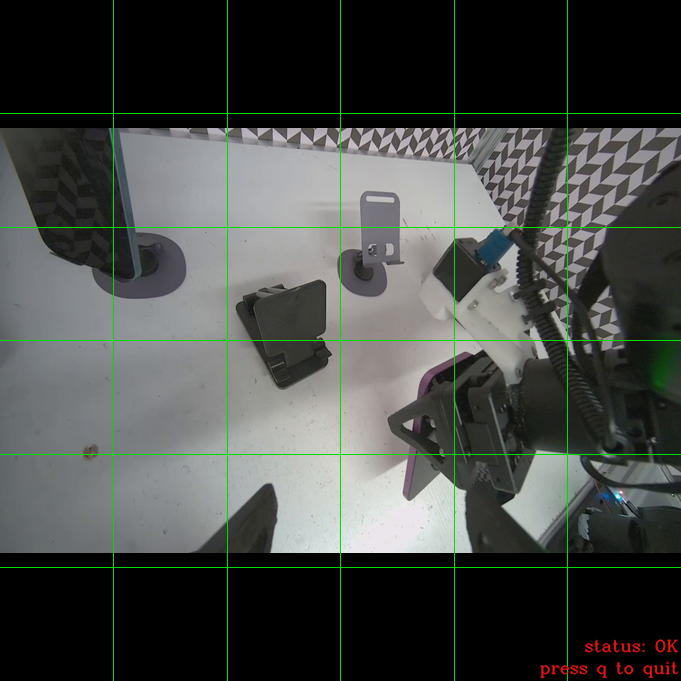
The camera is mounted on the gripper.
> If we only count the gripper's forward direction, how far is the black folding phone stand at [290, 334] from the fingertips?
17.0 cm
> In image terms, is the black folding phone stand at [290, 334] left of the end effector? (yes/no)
Yes
